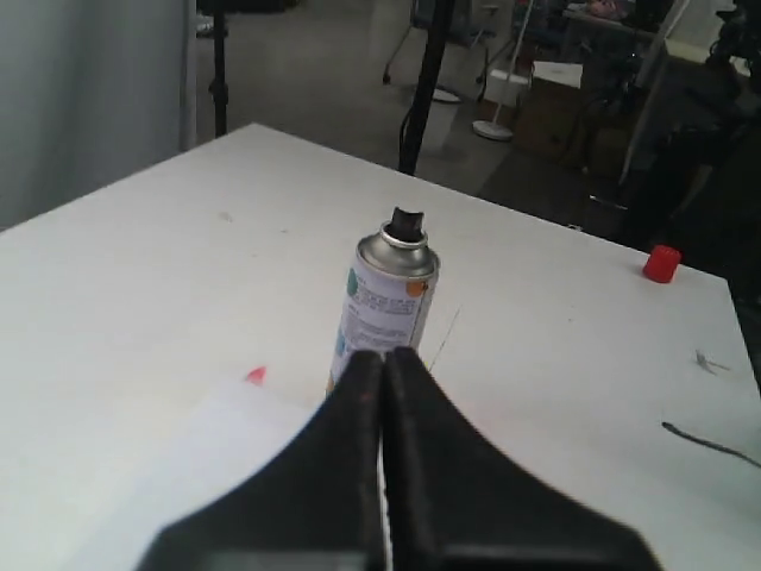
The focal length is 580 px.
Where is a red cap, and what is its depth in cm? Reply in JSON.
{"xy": [662, 263], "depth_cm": 71.9}
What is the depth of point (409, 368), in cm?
10.6
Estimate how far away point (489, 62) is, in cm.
404.7
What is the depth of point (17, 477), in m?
0.363
